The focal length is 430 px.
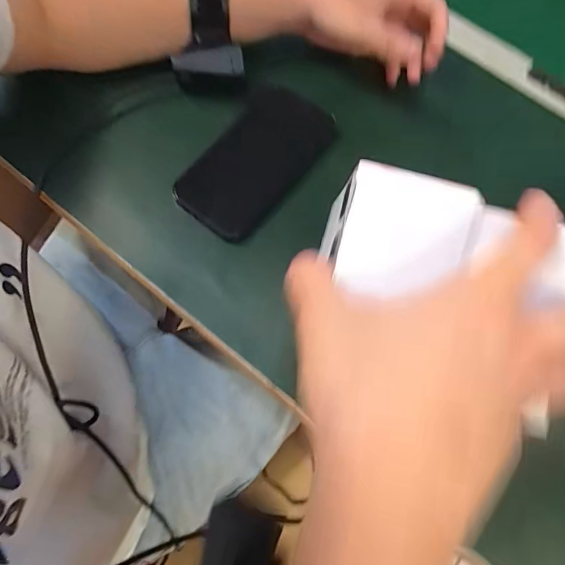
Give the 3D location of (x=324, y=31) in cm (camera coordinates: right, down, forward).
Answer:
(4.0, -23.8, 40.8)

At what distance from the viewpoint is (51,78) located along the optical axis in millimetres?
410

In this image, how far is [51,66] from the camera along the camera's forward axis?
0.409 m

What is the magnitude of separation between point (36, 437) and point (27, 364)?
0.060m

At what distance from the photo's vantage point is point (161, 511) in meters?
0.445

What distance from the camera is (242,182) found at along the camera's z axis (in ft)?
1.297

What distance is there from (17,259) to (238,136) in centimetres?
22.6

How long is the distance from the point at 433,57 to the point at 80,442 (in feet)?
1.612

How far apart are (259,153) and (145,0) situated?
0.164 m

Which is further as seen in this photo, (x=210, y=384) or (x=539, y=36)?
(x=539, y=36)

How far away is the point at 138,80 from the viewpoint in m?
0.412

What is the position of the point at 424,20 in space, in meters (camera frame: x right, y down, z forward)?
(0.133, -0.247, 0.404)

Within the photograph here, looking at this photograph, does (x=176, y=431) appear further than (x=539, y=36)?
No

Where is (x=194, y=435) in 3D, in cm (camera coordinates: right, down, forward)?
(-9.8, 17.1, 47.8)

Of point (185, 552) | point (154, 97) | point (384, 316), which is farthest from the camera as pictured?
point (185, 552)

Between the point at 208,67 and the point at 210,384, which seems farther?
the point at 210,384

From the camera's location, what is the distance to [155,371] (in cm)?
48.9

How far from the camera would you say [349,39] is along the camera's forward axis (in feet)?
1.326

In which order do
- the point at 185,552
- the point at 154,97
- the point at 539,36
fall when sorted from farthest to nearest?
1. the point at 539,36
2. the point at 185,552
3. the point at 154,97

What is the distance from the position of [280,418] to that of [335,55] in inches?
15.54

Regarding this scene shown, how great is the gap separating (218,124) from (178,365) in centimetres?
26.7

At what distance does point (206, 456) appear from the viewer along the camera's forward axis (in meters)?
0.472

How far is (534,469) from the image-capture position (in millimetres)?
509
